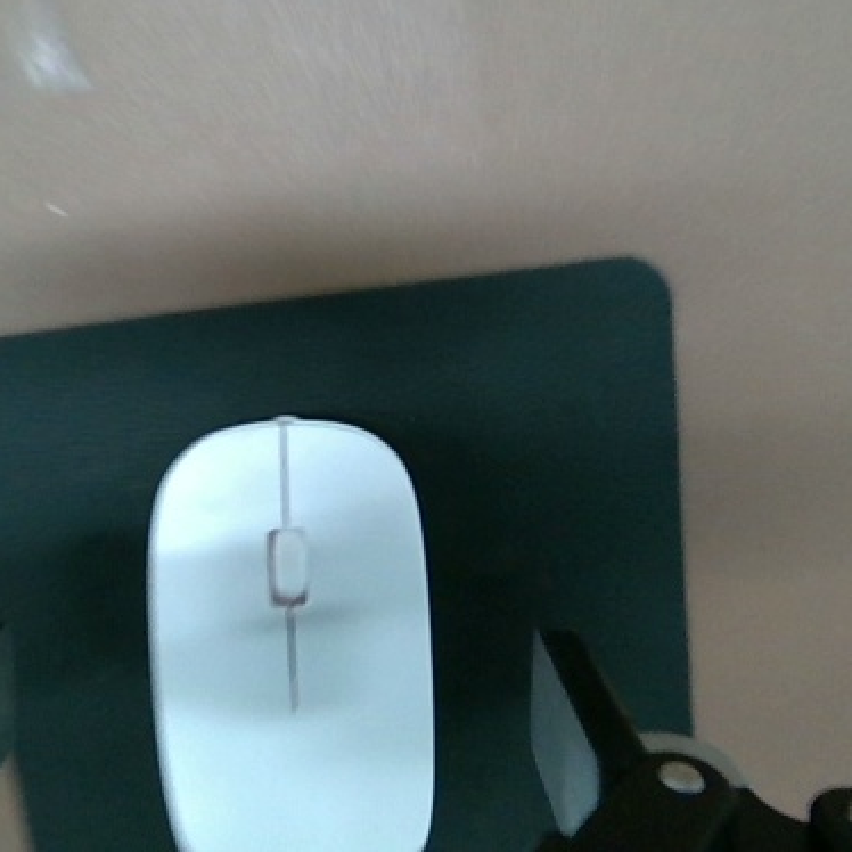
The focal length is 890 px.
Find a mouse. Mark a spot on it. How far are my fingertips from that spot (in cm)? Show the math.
Where the fingertips would meet: at (275, 649), depth ≈ 16.4 cm
Mouse: at (285, 543), depth ≈ 18.3 cm
Forward = object depth − fingertip depth = 18.3 − 16.4 = 1.9 cm
Right of the fingertips ≈ 0.1 cm
Down from the fingertips ≈ -1.5 cm
Distance = √(forward² + right² + down²) = √(1.9² + 0.1² + (-1.5)²) = 2.4 cm
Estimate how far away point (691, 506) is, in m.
0.200
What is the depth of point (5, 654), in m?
0.150
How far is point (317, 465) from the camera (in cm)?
18.6
